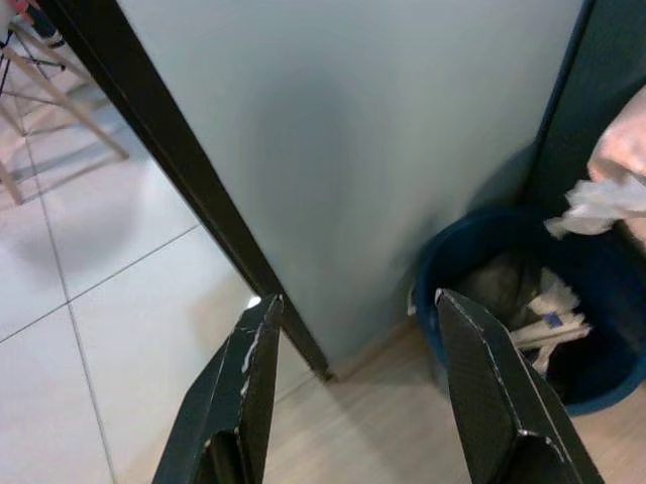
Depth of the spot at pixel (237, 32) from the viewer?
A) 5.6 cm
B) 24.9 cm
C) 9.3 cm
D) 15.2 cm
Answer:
B) 24.9 cm
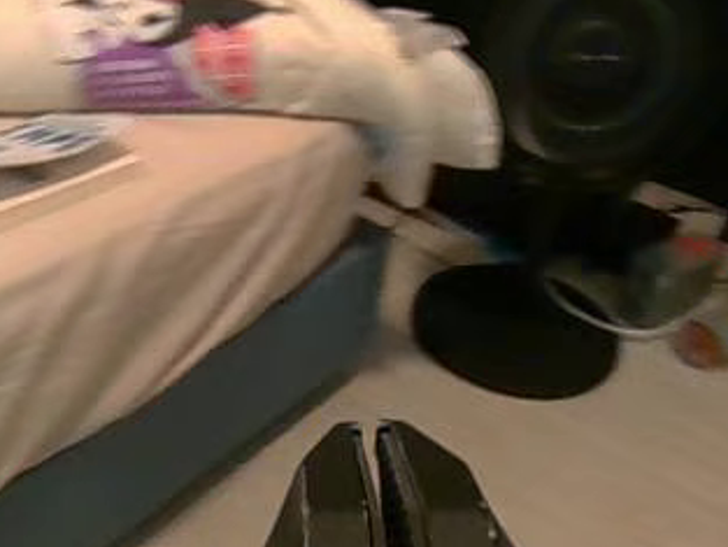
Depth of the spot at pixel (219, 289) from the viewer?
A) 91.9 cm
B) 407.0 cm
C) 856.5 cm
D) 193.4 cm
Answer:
A) 91.9 cm
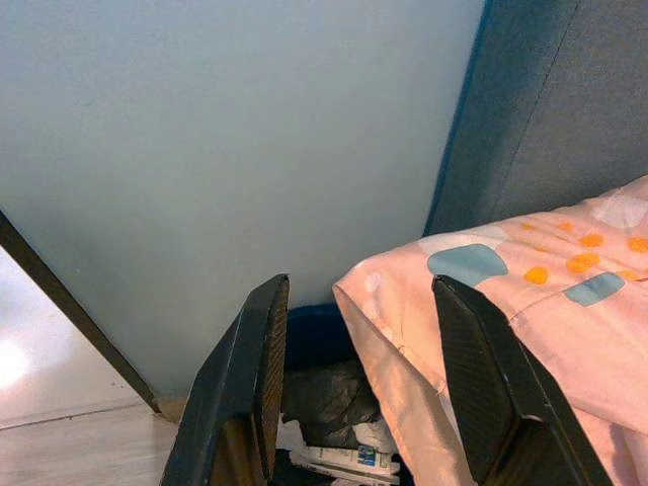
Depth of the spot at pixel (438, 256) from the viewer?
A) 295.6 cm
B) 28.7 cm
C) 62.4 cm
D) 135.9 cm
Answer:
B) 28.7 cm
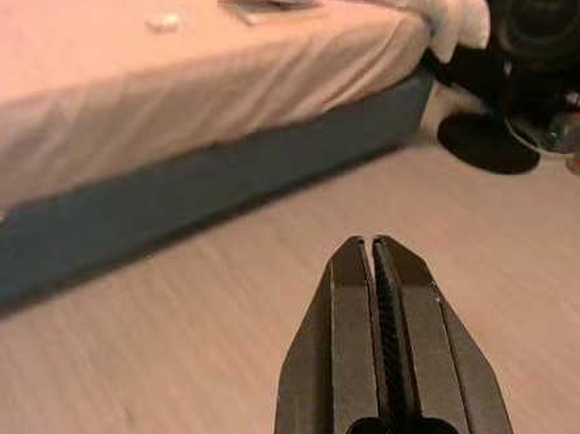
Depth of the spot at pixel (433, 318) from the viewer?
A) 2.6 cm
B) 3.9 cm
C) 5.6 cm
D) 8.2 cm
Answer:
D) 8.2 cm
